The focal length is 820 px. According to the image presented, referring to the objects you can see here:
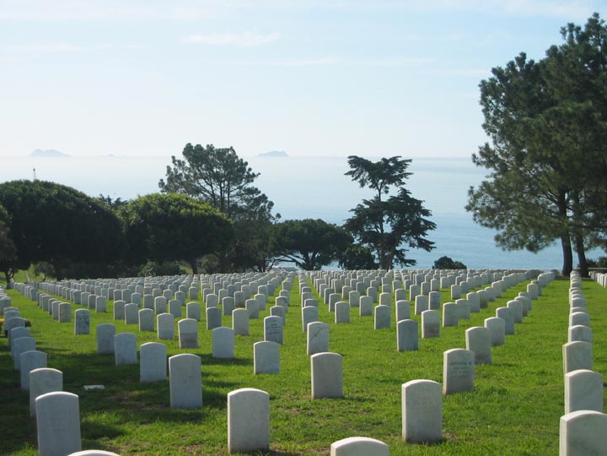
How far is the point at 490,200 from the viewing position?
4388cm

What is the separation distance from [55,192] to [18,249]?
5.16 meters

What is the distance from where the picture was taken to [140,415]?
999 centimetres

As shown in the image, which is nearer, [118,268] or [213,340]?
[213,340]

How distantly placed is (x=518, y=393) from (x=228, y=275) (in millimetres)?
33383

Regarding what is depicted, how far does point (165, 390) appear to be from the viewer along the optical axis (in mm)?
11367

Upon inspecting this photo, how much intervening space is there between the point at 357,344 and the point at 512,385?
200 inches

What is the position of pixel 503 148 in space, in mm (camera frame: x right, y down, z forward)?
(10847, -4316, 44562)

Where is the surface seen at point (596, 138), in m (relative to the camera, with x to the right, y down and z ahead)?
(10.76, -3.30, 30.20)

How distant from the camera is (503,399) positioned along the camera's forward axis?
10383 mm

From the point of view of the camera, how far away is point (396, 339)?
16609 mm

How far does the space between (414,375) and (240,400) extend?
4.65m

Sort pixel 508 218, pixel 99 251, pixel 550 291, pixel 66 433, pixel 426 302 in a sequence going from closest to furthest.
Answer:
1. pixel 66 433
2. pixel 426 302
3. pixel 550 291
4. pixel 508 218
5. pixel 99 251

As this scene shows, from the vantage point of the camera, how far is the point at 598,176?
3148 cm

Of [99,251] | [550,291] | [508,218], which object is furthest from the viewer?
[99,251]

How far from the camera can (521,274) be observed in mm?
37844

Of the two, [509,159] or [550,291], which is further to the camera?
[509,159]

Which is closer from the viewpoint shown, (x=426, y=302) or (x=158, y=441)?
(x=158, y=441)

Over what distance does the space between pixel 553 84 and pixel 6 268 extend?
32570 millimetres

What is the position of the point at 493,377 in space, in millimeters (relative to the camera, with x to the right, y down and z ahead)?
(2793, 2186, 12086)

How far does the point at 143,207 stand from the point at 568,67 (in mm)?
35238

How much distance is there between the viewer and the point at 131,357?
45.8 feet

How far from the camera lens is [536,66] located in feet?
140
